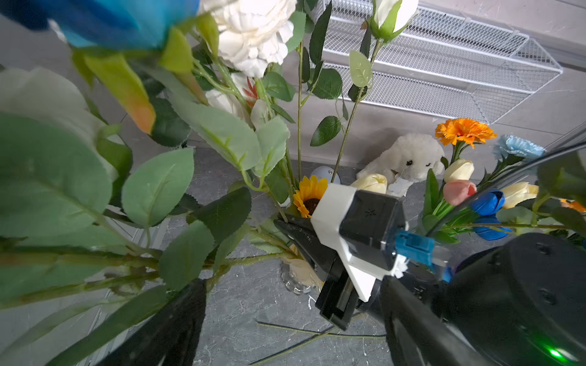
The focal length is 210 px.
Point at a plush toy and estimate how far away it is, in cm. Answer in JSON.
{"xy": [416, 153], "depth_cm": 49.4}
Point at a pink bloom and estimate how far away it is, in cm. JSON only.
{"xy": [458, 189], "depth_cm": 28.8}
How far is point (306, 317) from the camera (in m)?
0.437
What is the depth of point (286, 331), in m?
0.418
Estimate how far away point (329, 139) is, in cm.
29.1
